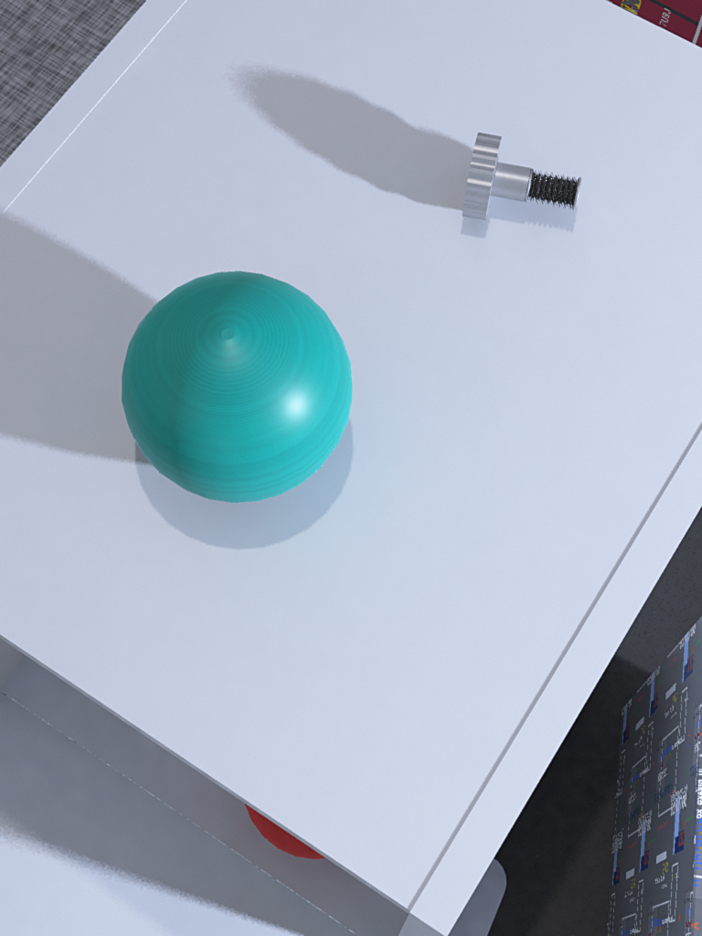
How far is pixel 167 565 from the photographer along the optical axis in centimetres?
43.7

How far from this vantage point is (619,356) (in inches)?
18.26

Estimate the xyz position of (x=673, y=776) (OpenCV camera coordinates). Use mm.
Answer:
(137, 131, 584)

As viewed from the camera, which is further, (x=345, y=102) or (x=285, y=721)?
(x=345, y=102)

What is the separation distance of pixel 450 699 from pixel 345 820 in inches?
1.89

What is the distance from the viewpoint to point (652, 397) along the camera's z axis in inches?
18.03

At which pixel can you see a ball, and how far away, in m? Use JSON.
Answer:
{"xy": [237, 387], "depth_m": 0.386}

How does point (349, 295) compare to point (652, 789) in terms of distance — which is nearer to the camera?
point (349, 295)

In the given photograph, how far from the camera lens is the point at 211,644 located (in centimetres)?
42.7

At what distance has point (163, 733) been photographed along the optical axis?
41.7 cm

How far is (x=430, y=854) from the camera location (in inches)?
15.88

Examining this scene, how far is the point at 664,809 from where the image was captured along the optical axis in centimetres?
59.4

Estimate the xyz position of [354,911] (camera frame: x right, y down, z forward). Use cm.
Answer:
(0.2, 22.3, 69.0)

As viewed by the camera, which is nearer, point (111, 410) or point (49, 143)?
point (111, 410)

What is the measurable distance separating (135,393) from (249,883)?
1.273 ft

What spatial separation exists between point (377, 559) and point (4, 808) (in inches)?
14.73

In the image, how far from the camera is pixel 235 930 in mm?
699

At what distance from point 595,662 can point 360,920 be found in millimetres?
321
